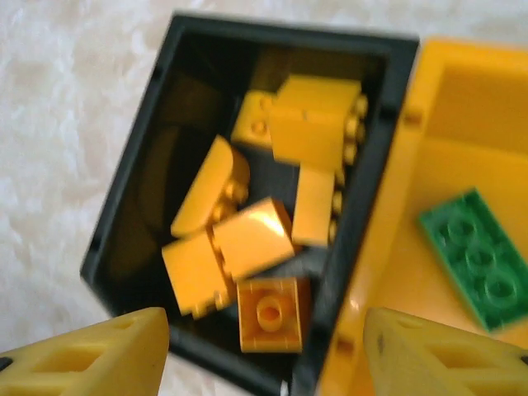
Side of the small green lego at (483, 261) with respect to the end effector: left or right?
Right
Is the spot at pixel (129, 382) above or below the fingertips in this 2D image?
Below
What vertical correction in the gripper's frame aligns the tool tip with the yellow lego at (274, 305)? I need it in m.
Down: 0.047 meters
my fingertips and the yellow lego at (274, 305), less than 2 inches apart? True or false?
False
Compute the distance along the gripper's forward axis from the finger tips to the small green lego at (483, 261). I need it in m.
About 0.060 meters
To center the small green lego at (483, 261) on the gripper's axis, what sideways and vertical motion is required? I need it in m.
Right: 0.107 meters, then down: 0.023 meters
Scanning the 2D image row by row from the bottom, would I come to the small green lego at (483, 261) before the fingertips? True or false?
False
